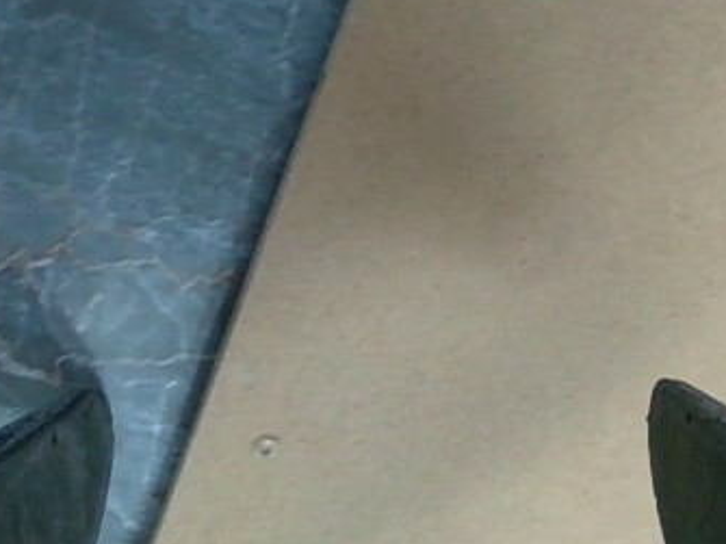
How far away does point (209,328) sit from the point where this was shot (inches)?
about 5.9 in

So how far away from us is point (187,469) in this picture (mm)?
about 163 mm

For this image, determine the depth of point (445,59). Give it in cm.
about 14.2 cm

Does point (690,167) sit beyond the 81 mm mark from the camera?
yes

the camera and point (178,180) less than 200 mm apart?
yes

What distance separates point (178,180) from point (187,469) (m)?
about 0.054 m

